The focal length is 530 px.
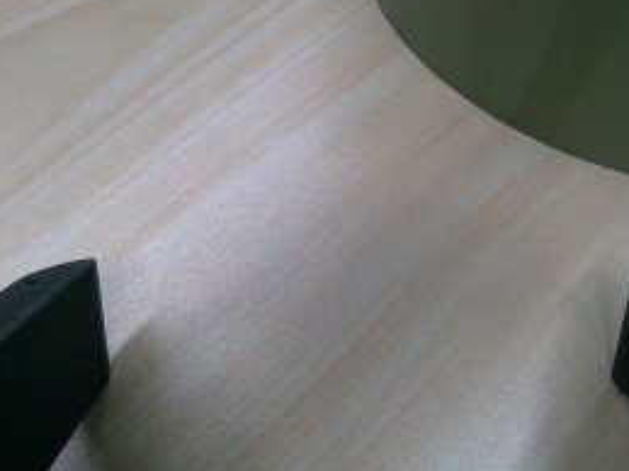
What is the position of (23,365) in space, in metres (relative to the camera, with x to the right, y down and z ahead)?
(-0.035, 0.016, 0.063)

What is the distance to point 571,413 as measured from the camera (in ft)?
0.307

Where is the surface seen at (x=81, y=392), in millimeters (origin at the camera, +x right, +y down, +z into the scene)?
(-34, 23, 76)

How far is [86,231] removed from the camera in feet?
0.362

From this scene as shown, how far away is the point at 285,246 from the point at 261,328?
0.018m

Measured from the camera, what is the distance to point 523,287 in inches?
4.13

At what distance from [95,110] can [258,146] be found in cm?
4.1

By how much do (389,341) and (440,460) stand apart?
0.022 meters

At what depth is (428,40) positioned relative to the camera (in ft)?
0.413

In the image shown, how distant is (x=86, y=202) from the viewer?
11.3 centimetres

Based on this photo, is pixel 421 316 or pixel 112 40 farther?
pixel 112 40

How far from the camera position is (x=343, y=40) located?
0.136 m

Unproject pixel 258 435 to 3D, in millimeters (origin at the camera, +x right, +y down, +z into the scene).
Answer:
(-10, 35, 92)

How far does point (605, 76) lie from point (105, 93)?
0.359 feet

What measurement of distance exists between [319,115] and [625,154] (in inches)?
2.65

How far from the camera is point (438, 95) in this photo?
0.128 m

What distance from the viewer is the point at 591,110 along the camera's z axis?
0.350 ft

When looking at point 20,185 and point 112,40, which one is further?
point 112,40

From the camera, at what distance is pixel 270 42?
0.136 metres
